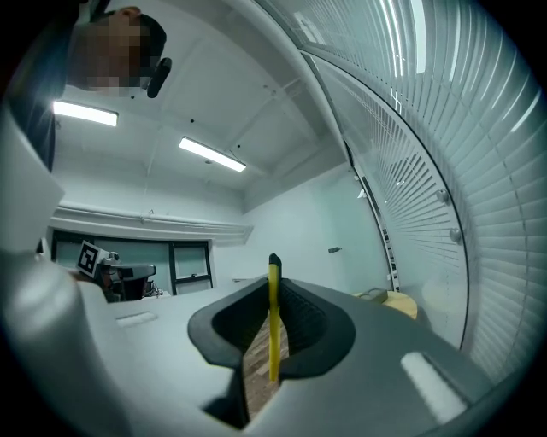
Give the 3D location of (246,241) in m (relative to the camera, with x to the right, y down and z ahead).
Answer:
(-0.818, 0.706, 3.602)

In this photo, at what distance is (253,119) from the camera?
77.08 inches

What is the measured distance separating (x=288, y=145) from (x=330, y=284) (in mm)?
3042

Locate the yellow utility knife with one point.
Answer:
(272, 320)

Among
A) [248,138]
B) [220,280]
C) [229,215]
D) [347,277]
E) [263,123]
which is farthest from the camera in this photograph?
[229,215]

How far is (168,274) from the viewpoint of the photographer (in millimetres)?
2180

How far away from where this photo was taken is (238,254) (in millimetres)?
3427

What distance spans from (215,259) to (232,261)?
1.625 feet

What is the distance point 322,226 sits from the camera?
90.14 inches

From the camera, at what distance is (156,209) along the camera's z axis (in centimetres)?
210.9

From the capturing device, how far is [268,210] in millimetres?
3230

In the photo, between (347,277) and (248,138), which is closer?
(347,277)

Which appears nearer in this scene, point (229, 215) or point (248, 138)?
point (248, 138)

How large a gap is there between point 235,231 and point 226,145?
7.307 feet

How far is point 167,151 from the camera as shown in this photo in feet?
6.591

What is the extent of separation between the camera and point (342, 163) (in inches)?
88.92

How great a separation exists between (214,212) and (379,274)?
3.726 metres

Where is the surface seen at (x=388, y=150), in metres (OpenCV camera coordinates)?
(0.566, -0.330, 0.479)
